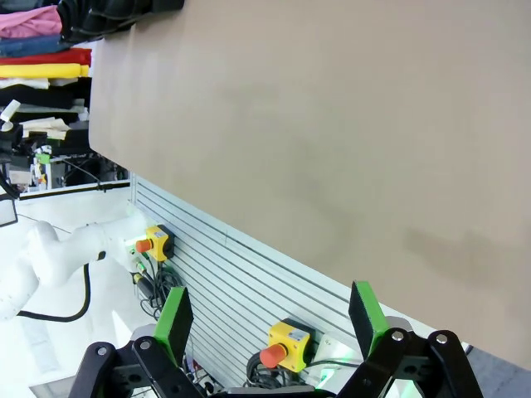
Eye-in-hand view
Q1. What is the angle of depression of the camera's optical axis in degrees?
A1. 48

